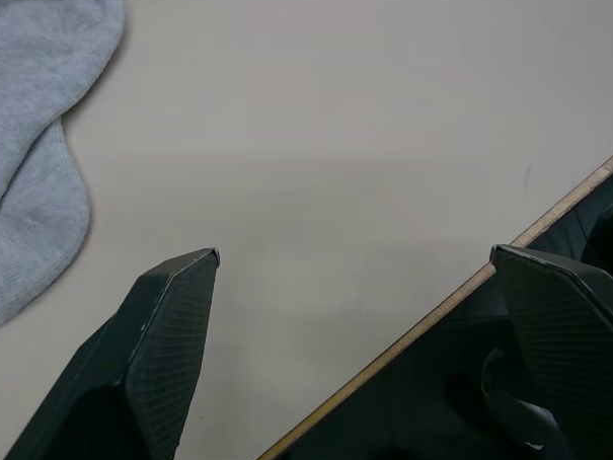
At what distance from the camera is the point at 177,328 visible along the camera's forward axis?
0.238ft

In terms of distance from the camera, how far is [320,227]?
0.449 ft

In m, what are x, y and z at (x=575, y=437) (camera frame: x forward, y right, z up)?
(0.068, 0.047, -0.036)

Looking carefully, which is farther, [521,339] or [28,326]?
[28,326]

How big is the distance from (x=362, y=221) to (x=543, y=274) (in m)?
0.066

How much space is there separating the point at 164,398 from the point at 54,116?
15.9cm

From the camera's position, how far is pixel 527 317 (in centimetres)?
8.5

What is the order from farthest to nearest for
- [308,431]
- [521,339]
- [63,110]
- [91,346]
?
[63,110] → [308,431] → [521,339] → [91,346]

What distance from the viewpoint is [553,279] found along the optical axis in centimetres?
7.3

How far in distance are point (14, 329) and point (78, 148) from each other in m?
0.076

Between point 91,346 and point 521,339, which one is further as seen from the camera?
point 521,339

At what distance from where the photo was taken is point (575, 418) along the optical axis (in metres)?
0.069

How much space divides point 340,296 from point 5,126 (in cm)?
16.7

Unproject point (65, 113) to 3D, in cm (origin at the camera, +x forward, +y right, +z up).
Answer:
(18.0, -10.9, 5.3)

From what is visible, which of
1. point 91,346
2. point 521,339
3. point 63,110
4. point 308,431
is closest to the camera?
point 91,346

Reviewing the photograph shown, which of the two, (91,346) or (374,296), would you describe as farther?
(374,296)

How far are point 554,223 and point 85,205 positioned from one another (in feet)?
0.570

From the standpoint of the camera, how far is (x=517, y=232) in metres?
0.130

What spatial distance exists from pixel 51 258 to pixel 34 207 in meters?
0.026

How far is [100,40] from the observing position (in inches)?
7.58

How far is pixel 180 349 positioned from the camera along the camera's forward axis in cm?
7.4

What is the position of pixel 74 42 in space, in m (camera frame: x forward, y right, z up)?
(0.195, -0.114, 0.092)

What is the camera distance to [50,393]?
0.185ft
